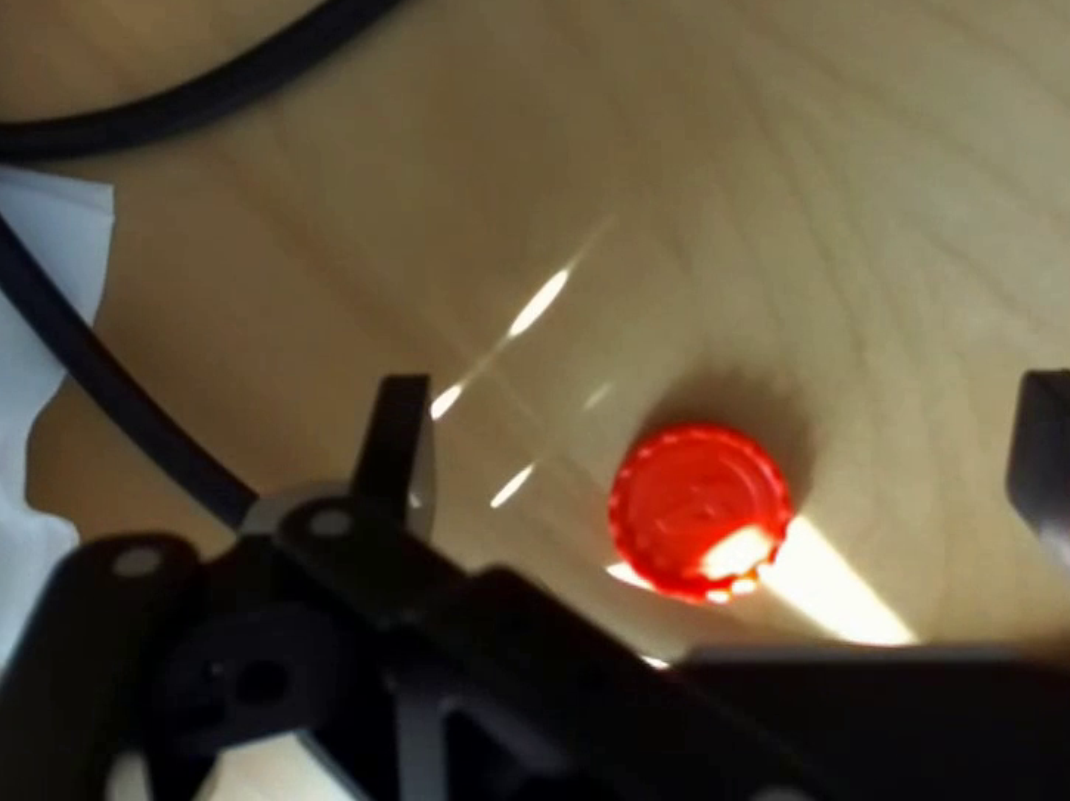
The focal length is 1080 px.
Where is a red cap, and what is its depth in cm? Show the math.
Location: (700, 489)
Opposite edges: (616, 476), (780, 546)
Size in pixels = sqrt((780 - 616)**2 + (546 - 476)**2) = 178 px
Physical size ~ 3.1 cm
Depth = focal length * physical size / size in pixels = 1080 * 3.1 / 178 = 18.8 cm
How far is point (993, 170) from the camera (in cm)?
17.6
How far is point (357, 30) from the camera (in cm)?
18.1
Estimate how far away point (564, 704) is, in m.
0.082
